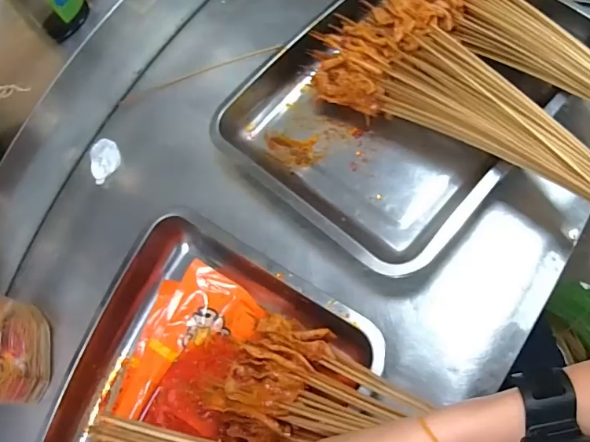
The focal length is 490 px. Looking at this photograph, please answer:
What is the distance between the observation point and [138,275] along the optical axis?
50.5cm

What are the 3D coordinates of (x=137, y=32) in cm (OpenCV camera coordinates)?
(-22.9, -26.3, 61.7)

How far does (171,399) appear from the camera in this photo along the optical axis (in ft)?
1.55

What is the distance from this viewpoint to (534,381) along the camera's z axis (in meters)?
0.26

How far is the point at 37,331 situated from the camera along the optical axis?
20.87 inches

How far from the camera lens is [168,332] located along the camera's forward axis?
490 mm

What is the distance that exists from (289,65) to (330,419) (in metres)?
0.39

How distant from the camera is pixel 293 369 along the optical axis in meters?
0.40

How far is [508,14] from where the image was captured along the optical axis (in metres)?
0.44

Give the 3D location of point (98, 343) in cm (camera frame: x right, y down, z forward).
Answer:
(-22.1, 12.2, 49.2)

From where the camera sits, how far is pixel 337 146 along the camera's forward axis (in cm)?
51.9

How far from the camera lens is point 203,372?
0.47m

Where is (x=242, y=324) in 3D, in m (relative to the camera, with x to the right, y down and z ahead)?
(-0.052, 0.098, 0.464)
